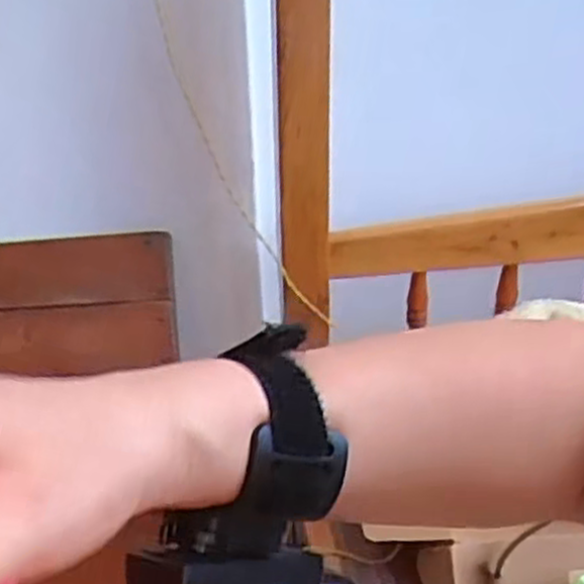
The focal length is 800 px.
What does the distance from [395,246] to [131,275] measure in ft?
1.02

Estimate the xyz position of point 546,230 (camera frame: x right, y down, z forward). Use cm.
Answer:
(28.6, -6.7, 97.3)

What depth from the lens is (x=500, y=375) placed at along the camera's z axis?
30.4 cm

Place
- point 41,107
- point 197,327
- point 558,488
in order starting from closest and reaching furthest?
point 558,488, point 41,107, point 197,327

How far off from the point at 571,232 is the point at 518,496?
0.72 meters

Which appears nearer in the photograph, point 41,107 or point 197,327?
point 41,107

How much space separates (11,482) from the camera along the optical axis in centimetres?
17.8

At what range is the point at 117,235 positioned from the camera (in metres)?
0.97

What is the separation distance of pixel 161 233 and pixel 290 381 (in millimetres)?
755

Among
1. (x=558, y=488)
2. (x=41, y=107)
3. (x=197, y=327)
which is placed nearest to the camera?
(x=558, y=488)

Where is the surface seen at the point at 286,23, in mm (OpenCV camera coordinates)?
(-9, -268, 836)

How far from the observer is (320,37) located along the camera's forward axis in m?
0.88

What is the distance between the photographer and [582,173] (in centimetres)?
131.0

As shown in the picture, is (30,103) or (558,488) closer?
(558,488)

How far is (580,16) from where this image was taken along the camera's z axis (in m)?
1.09

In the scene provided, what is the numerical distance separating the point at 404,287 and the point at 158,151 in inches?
12.98

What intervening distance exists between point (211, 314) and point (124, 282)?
21.1cm

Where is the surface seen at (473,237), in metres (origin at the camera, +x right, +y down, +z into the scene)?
(0.202, -0.059, 0.956)

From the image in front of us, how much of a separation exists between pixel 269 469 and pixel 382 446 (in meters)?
0.05

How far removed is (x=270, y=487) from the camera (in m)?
0.25

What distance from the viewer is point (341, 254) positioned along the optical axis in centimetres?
93.7

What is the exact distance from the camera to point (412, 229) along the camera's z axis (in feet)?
3.13
